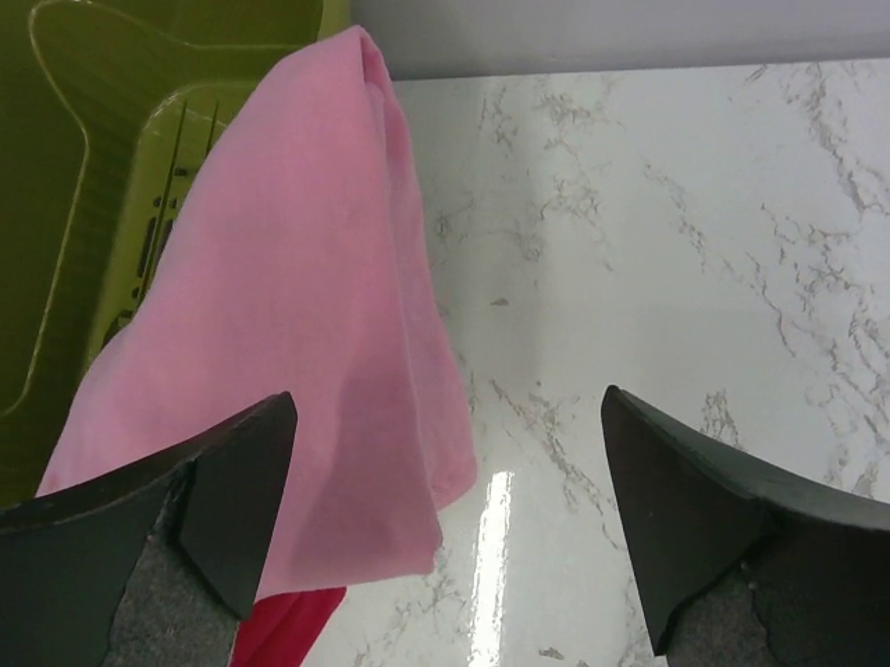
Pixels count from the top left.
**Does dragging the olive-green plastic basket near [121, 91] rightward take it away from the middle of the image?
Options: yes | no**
no

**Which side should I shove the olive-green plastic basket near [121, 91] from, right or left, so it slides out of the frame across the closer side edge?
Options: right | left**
right

